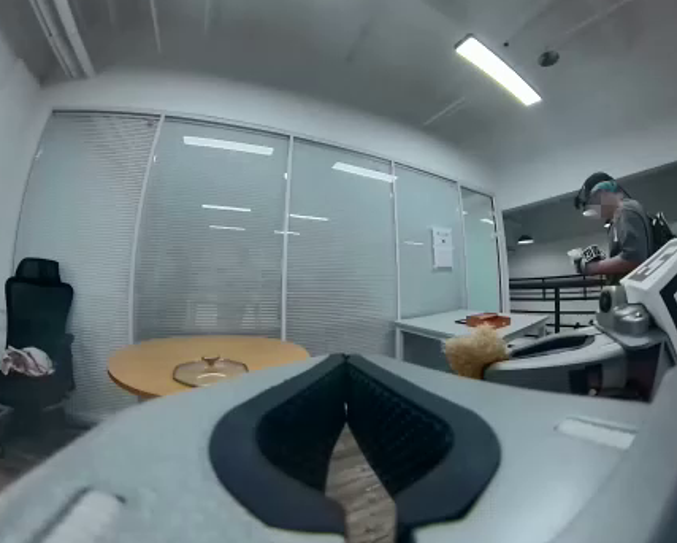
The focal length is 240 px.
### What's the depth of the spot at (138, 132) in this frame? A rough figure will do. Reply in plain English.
Looking through the camera, the spot at (138, 132) is about 5 feet away.

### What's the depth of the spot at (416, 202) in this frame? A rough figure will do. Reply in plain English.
Looking through the camera, the spot at (416, 202) is about 8 feet away.

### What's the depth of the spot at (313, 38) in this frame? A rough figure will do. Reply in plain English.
Looking through the camera, the spot at (313, 38) is about 6 feet away.

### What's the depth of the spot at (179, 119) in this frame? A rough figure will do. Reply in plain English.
Looking through the camera, the spot at (179, 119) is about 5 feet away.

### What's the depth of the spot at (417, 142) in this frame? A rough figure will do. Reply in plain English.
Looking through the camera, the spot at (417, 142) is about 9 feet away.

